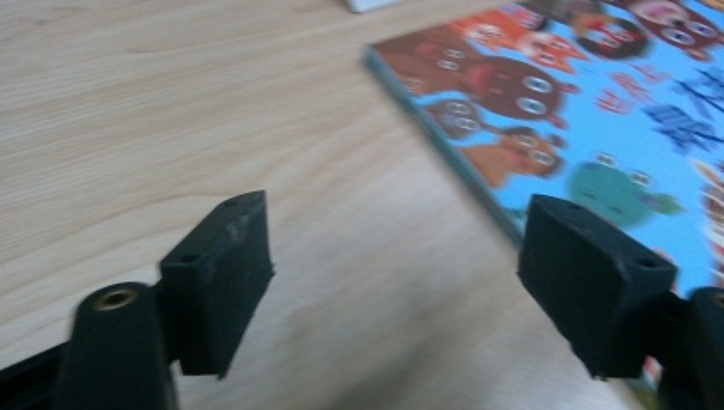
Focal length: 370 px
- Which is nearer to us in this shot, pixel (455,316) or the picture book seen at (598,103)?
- Checking pixel (455,316) against the picture book seen at (598,103), the one with less depth is pixel (455,316).
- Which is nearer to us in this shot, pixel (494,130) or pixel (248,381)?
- Checking pixel (494,130) against pixel (248,381), the one with less depth is pixel (248,381).
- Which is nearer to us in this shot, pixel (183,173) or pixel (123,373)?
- Checking pixel (183,173) against pixel (123,373), the one with less depth is pixel (123,373).
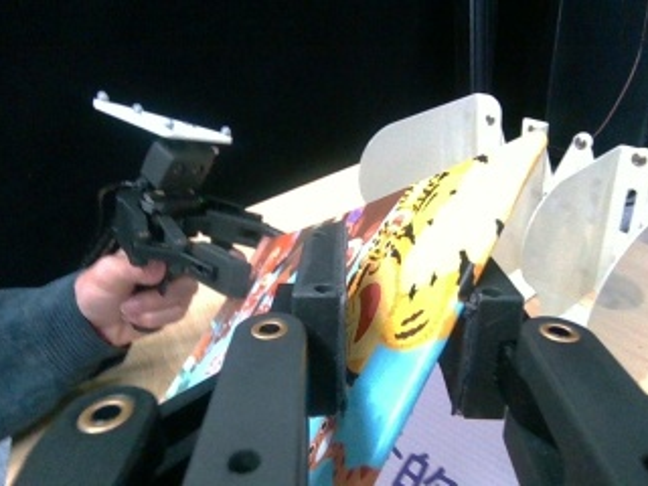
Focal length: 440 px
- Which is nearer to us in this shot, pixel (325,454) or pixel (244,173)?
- Checking pixel (325,454) against pixel (244,173), the one with less depth is pixel (325,454).
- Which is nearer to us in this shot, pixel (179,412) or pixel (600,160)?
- Checking pixel (179,412) against pixel (600,160), the one with less depth is pixel (179,412).
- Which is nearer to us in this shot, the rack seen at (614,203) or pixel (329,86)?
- Checking the rack seen at (614,203) against pixel (329,86), the one with less depth is the rack seen at (614,203).
